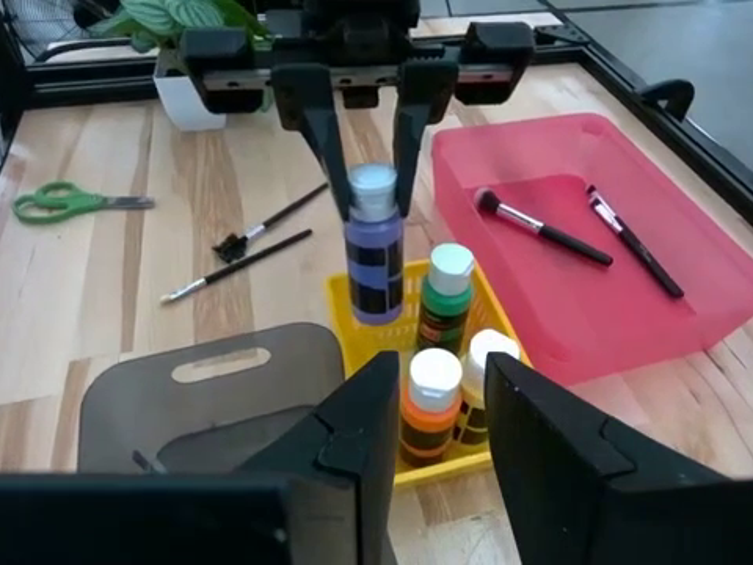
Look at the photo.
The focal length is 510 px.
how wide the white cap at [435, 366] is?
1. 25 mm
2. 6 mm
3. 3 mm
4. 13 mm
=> 1. 25 mm
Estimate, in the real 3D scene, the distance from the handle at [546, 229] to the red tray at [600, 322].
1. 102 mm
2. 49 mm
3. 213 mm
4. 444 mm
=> 1. 102 mm
